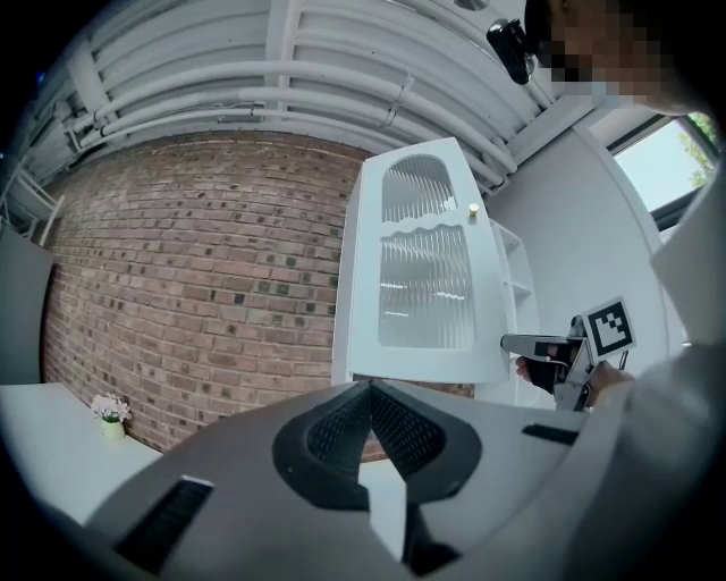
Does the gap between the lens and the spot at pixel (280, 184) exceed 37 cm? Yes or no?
yes
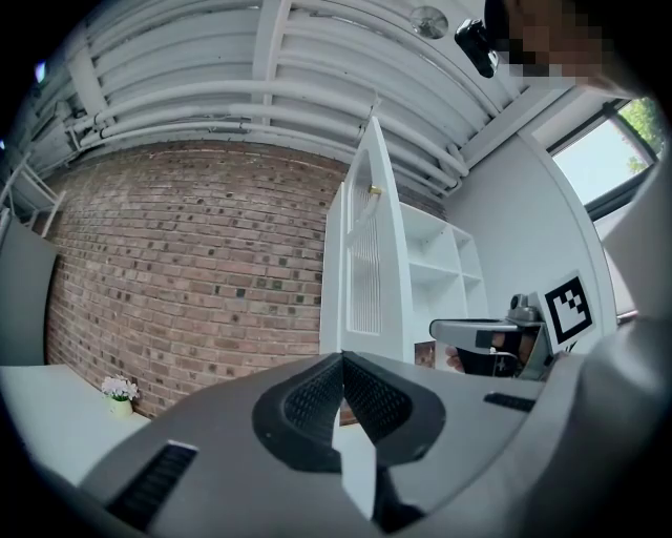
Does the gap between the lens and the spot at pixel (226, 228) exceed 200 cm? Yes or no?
no
